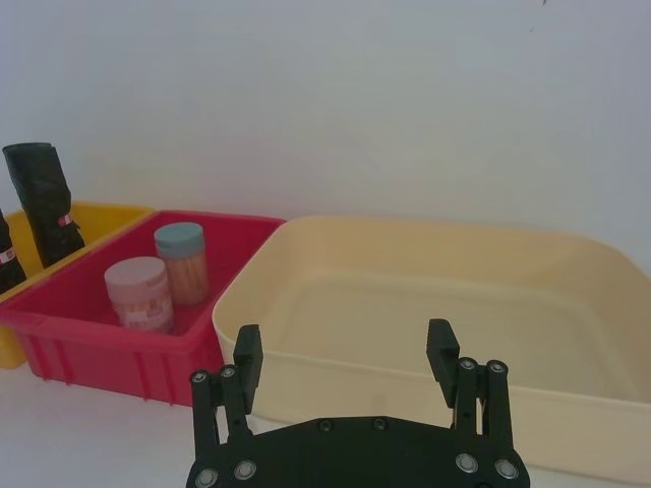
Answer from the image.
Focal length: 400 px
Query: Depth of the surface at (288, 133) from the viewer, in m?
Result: The camera is 0.501 m from the surface at (288, 133).
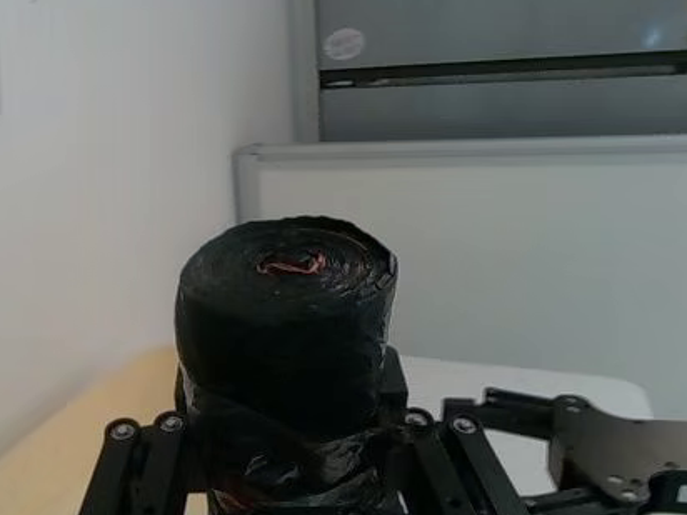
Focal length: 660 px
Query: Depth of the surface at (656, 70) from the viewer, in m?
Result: The camera is 1.134 m from the surface at (656, 70).
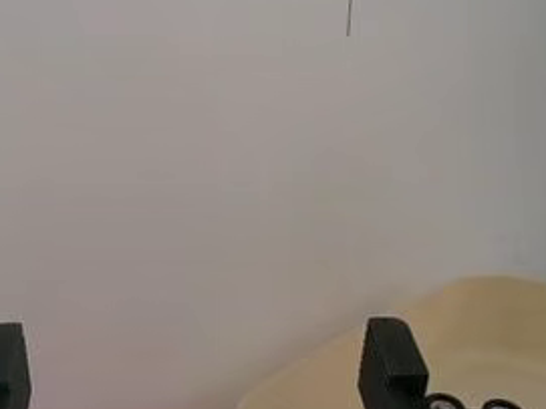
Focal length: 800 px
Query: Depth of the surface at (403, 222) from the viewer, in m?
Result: The camera is 0.772 m from the surface at (403, 222).
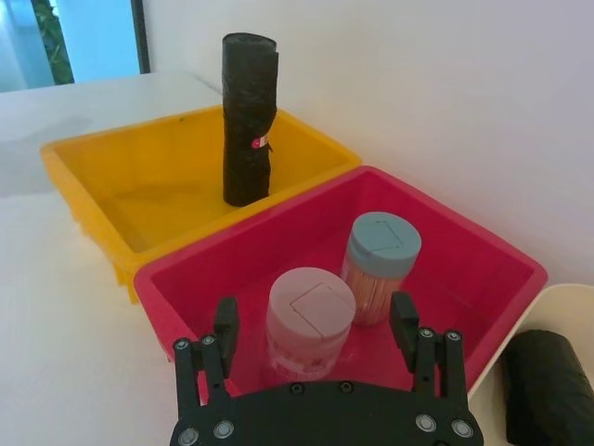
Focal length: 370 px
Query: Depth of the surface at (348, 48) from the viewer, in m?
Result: The camera is 0.396 m from the surface at (348, 48).
